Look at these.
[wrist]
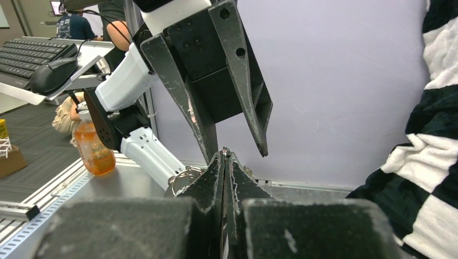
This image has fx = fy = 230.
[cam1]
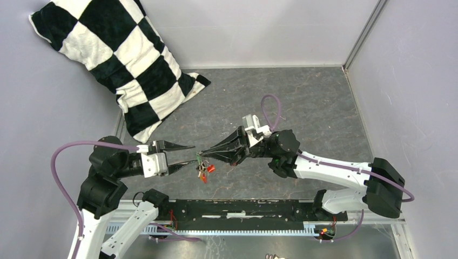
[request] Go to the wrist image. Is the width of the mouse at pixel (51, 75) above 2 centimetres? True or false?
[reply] true
